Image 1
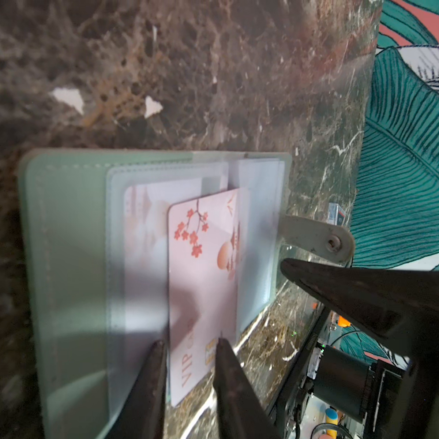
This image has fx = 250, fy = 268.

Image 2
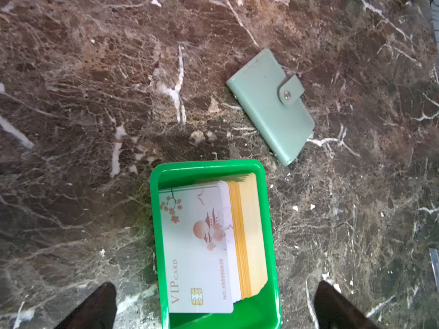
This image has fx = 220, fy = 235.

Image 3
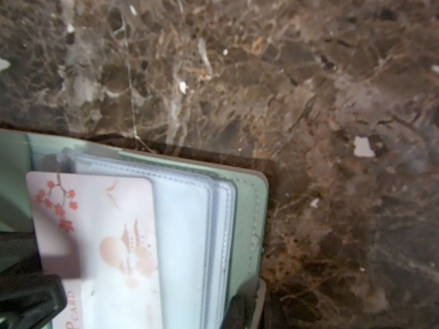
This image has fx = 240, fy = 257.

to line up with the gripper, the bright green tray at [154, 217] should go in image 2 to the right.
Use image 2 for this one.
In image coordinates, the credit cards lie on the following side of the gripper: left.
